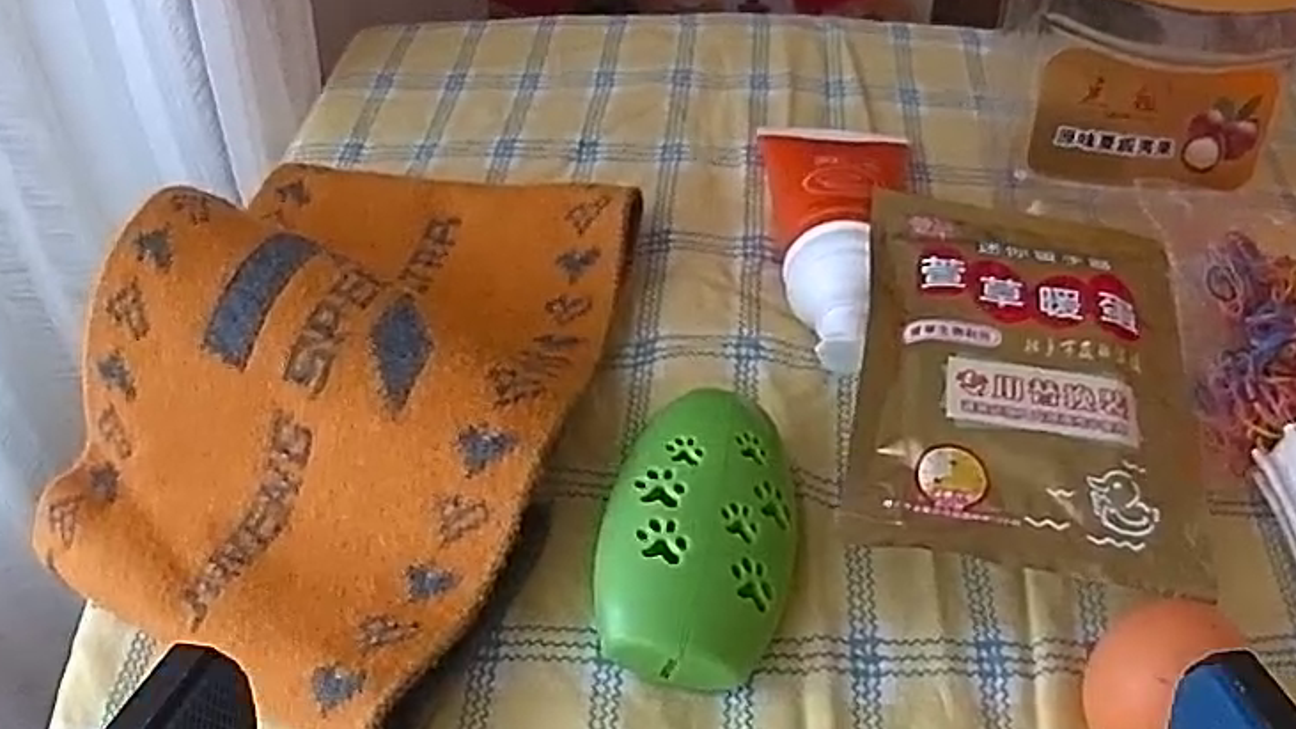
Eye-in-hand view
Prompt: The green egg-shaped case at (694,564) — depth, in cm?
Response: 23 cm

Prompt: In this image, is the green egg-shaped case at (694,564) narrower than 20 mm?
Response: no

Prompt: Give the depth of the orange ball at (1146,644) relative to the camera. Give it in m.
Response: 0.21 m

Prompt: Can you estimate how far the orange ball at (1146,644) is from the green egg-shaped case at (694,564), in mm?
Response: 97 mm

